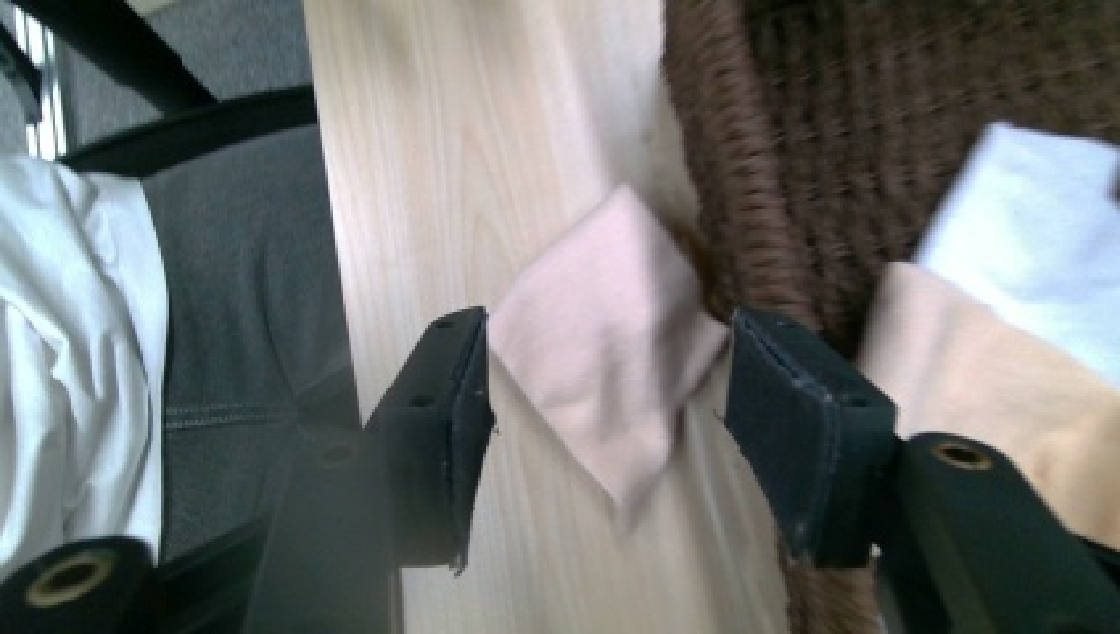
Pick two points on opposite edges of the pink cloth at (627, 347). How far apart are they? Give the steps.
Actual size ≈ 8.1 cm
Edge pixels: (541, 418), (698, 289)
Apparent size = √((698 - 541)² + (418 - 289)²) = 203 px
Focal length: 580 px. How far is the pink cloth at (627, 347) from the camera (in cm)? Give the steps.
Depth = focal length · actual size / apparent size = 580 · 8.1 / 203 = 23.1 cm
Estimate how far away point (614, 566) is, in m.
0.23
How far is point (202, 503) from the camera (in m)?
0.34
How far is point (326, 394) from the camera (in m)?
0.39
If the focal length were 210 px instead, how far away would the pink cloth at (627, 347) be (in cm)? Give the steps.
Depth = focal length · actual size / apparent size = 210 · 8.1 / 203 = 8.4 cm
